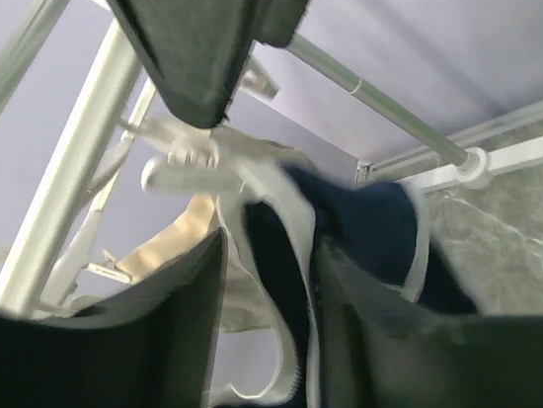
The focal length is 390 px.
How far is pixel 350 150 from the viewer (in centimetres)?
82.8

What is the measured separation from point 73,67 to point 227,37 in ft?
2.021

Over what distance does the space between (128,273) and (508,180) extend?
506mm

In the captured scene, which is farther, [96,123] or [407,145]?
[407,145]

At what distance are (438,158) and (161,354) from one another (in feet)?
2.149

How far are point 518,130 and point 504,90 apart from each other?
0.074 m

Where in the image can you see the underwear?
(296,271)

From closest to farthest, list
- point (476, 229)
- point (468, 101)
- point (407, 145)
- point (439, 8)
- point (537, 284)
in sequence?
1. point (537, 284)
2. point (439, 8)
3. point (476, 229)
4. point (468, 101)
5. point (407, 145)

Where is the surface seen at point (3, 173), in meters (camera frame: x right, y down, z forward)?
(-0.361, -0.041, 0.527)

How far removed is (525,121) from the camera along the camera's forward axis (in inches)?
21.55

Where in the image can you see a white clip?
(183, 162)

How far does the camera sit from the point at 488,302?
1.562 feet

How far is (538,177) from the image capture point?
0.481 metres

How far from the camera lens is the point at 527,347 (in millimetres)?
31

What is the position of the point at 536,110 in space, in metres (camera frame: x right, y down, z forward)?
(0.386, -0.137, 0.541)

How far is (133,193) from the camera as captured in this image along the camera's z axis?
23.63 inches

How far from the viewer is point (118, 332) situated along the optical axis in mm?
57

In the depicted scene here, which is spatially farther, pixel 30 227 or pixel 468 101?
pixel 468 101

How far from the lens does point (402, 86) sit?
61.4cm
